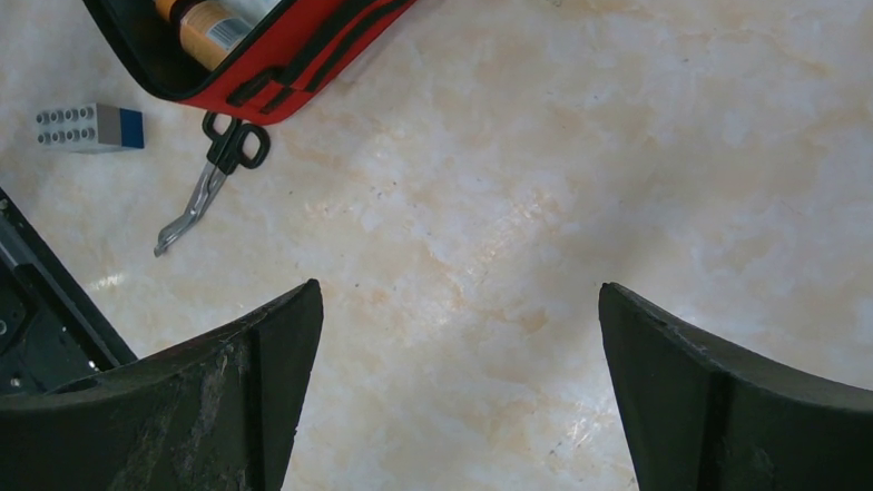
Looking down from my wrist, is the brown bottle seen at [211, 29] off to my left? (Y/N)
Y

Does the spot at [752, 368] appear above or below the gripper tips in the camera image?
below

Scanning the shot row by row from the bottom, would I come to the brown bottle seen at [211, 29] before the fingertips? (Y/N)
N

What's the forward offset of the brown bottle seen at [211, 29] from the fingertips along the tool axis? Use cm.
22.2 centimeters

